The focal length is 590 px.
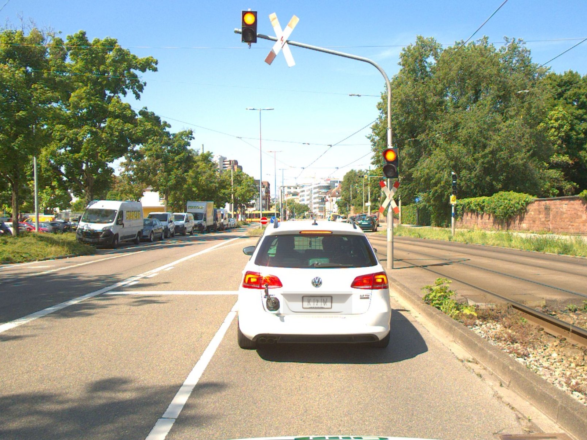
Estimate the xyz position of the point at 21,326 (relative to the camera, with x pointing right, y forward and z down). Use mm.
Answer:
(-3817, 8445, 1425)

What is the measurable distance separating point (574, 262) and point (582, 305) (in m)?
7.61

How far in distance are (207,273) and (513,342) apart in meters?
10.5

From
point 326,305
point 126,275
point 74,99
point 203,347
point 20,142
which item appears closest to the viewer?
point 326,305

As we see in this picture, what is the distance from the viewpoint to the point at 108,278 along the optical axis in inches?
600

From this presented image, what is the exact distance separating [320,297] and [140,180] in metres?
44.0

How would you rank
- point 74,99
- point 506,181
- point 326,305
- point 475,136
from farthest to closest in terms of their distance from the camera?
point 506,181
point 475,136
point 74,99
point 326,305

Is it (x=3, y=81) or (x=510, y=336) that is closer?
(x=510, y=336)

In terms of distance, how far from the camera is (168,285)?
13.3 m

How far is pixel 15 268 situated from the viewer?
2023 cm

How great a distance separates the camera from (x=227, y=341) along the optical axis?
7.33 metres

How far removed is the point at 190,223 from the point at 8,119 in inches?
1169

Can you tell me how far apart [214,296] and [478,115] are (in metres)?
45.3

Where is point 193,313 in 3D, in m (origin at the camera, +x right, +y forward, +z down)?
(-1.57, 9.45, 1.41)

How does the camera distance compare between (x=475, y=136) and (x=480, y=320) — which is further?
(x=475, y=136)

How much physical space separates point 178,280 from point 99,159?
23268 mm

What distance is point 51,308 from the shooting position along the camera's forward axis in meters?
10.1

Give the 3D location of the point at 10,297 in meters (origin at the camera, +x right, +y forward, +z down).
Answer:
(-5.58, 11.88, 1.45)

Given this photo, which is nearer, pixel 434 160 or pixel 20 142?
pixel 20 142

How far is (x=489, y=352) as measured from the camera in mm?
6239

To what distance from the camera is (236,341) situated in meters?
7.38

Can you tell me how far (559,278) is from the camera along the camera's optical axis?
12.5 m

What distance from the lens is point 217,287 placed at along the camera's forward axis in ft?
42.2
